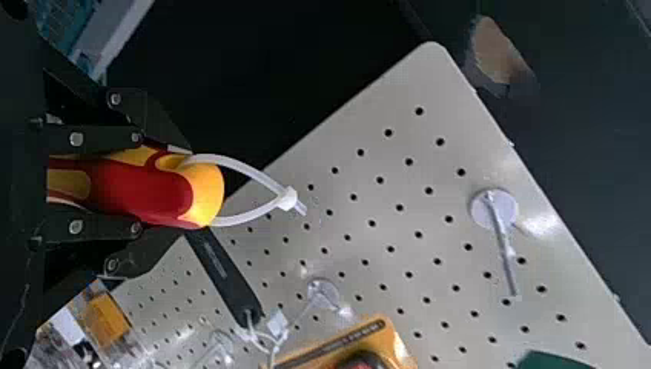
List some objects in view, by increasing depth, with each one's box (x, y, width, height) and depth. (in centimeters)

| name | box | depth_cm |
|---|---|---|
| white pegboard hook | [470, 189, 49, 108] | 25.6 |
| white pegboard | [115, 43, 536, 324] | 28.3 |
| orange packaged tool | [83, 294, 48, 53] | 31.3 |
| white pegboard hook | [307, 278, 34, 34] | 33.2 |
| white pegboard hook | [192, 329, 43, 38] | 40.8 |

